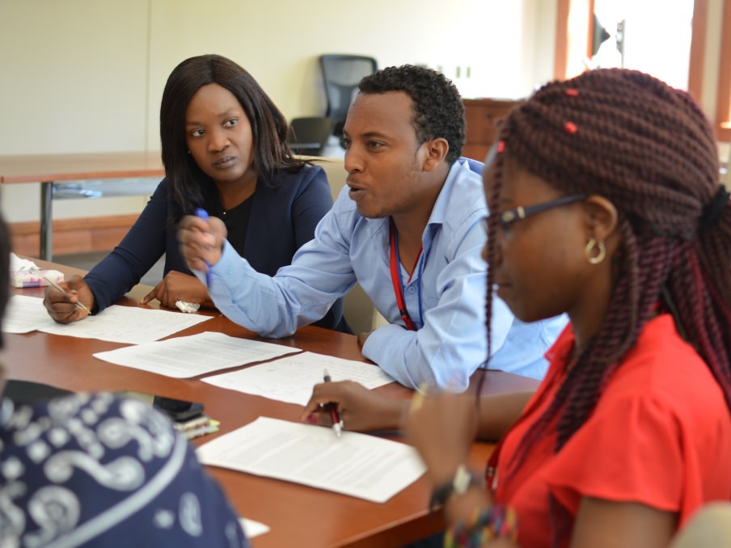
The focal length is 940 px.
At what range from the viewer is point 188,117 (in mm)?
2655

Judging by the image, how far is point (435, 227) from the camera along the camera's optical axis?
79.2 inches

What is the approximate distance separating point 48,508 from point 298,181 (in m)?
2.02

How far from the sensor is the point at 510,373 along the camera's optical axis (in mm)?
1922

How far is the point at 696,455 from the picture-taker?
39.6 inches

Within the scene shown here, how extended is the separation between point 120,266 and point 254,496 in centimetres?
134

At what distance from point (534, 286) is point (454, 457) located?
0.77ft

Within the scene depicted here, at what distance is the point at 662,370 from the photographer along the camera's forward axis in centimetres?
105

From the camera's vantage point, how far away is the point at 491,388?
1.75 m

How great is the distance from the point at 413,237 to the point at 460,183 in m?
0.16

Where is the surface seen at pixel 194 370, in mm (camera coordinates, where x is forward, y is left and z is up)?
(1811, 327, -185)

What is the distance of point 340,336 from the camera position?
214 cm

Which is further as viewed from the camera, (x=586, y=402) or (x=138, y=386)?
(x=138, y=386)

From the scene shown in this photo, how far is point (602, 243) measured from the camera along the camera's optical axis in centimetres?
114

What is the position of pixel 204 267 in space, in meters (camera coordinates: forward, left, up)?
(2.02, 0.34, 0.01)

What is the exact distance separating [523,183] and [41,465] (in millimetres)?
679

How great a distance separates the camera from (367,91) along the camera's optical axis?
207 centimetres

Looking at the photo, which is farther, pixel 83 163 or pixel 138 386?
pixel 83 163

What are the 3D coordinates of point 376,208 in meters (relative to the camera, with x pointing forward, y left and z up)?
(2.02, -0.02, 0.14)

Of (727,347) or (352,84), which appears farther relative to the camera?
(352,84)

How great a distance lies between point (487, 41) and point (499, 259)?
8.76 meters

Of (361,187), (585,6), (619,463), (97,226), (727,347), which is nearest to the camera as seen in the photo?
(619,463)

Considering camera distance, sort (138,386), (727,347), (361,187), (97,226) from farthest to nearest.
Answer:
1. (97,226)
2. (361,187)
3. (138,386)
4. (727,347)
